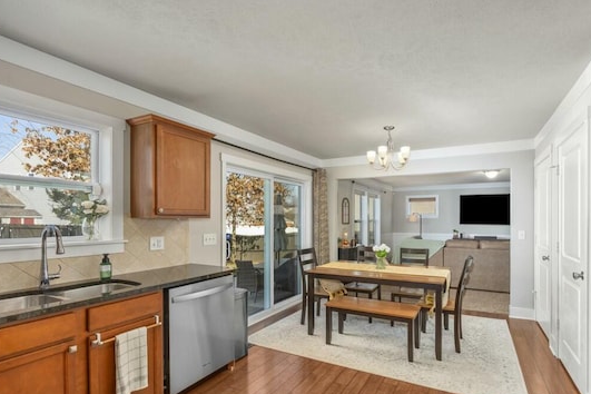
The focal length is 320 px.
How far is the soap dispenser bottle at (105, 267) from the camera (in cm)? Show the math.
Edges: (106, 253), (106, 280)
Real size ≈ 20.1 cm
Apparent size = 280 − 253 = 27 px
Depth = focal length × real size / apparent size = 320 × 20.1 / 27 = 238.2 cm
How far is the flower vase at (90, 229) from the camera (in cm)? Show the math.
Edges: (89, 218), (89, 240)
Real size ≈ 17.1 cm
Apparent size = 240 − 218 = 22 px
Depth = focal length × real size / apparent size = 320 × 17.1 / 22 = 248.7 cm
